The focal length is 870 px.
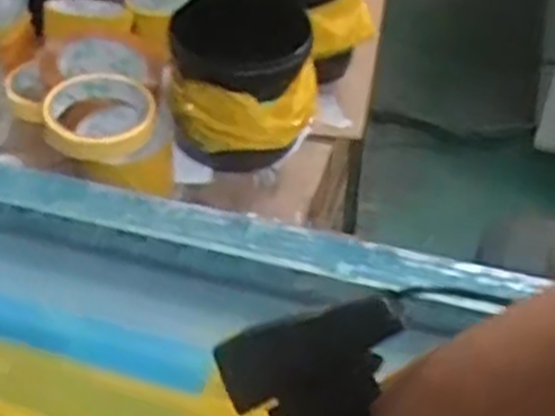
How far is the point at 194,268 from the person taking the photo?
24.06 inches

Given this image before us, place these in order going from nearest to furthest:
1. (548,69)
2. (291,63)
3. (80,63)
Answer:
(291,63), (80,63), (548,69)

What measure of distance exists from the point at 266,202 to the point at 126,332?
0.190m

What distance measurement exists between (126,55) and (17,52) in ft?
0.413

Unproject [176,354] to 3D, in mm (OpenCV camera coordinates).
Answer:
(-67, 97, 570)

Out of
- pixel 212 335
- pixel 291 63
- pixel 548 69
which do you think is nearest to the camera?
pixel 212 335

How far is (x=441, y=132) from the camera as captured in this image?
7.454ft

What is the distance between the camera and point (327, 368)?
12.33 inches

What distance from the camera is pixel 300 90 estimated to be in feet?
2.293

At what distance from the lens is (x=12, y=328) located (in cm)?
58.3

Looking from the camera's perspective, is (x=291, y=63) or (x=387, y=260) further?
(x=291, y=63)

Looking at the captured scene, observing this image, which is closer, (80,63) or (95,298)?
(95,298)

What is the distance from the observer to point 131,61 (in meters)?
0.801

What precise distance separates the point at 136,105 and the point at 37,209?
156mm

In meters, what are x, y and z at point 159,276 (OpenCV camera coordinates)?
(-0.085, 0.049, 0.619)

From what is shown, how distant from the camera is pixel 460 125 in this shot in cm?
217.0

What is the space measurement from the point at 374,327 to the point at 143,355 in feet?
0.956

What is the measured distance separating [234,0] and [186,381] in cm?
36.5

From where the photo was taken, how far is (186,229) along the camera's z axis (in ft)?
2.022

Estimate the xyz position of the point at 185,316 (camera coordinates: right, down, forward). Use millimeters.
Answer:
(-63, 75, 593)

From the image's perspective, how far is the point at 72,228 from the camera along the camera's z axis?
0.628 metres

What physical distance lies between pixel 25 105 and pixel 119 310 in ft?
0.960

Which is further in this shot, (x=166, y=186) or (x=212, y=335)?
(x=166, y=186)
